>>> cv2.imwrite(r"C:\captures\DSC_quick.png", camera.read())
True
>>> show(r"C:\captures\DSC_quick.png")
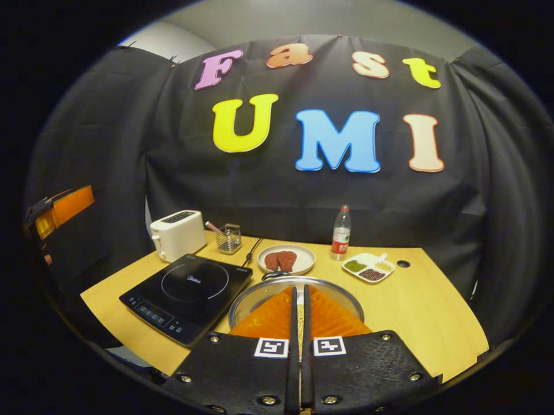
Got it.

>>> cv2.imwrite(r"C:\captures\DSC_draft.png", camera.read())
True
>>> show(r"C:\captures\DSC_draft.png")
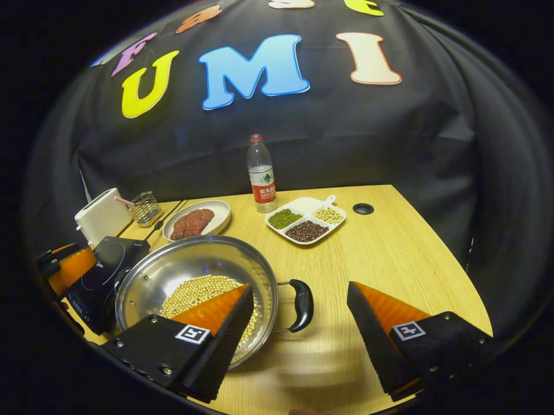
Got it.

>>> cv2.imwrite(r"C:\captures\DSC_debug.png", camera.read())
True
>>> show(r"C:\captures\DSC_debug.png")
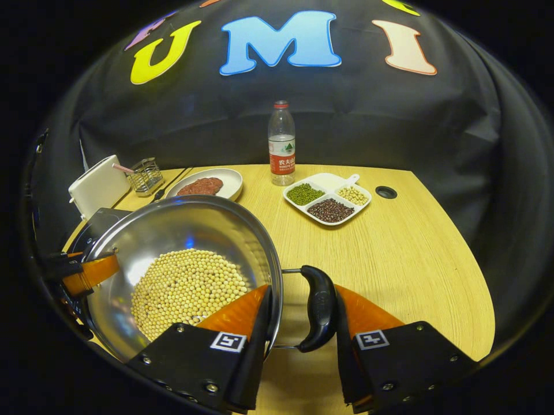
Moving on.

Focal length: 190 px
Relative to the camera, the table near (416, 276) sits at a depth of 8.0 inches.
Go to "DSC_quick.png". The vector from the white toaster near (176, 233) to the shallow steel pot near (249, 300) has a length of 15.3 inches.
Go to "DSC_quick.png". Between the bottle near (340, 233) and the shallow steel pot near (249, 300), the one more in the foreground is the shallow steel pot.
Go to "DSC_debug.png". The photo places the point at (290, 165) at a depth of 16.8 inches.
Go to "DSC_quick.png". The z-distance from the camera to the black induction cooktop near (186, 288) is 15.5 inches.
